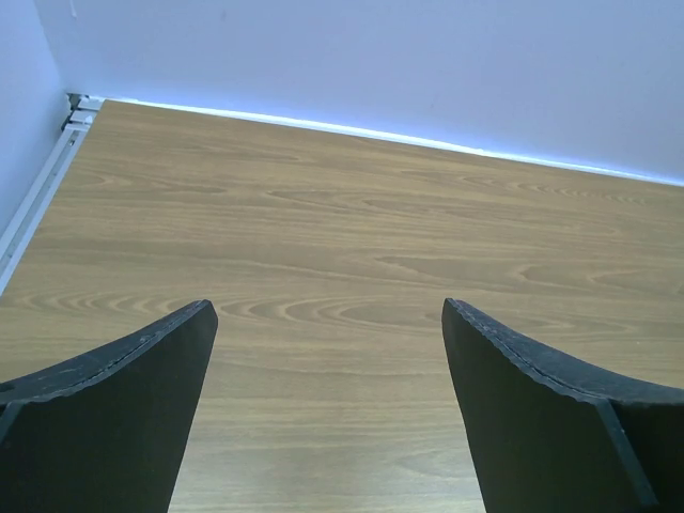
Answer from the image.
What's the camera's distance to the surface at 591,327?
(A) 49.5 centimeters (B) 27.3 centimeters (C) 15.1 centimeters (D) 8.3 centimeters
A
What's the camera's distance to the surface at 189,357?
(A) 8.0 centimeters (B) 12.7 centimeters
B
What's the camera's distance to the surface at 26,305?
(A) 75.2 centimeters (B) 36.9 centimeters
B
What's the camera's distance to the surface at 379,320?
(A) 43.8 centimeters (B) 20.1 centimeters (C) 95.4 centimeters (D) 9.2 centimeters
A
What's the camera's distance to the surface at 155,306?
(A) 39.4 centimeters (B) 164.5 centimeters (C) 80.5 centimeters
A
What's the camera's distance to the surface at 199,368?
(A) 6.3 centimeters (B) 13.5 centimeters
B
